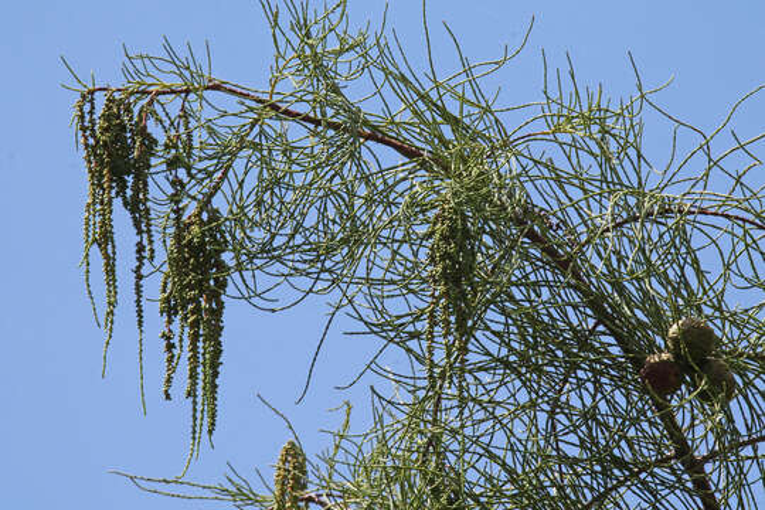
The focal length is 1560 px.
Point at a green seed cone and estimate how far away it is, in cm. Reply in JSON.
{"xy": [692, 340], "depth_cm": 68.6}
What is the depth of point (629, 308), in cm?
70.0
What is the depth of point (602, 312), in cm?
71.1
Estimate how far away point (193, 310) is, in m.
0.62
